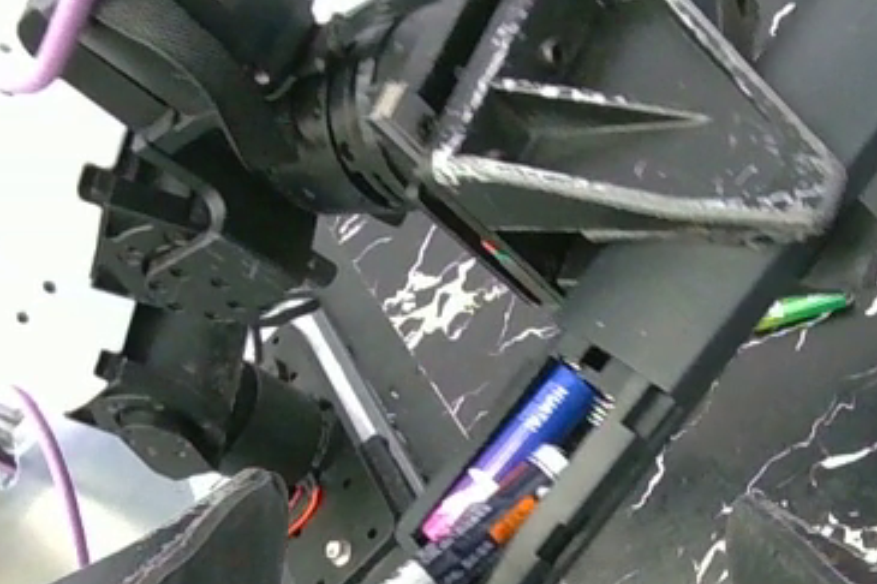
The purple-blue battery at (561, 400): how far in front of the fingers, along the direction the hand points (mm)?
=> 35
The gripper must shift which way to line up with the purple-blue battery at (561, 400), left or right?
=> right
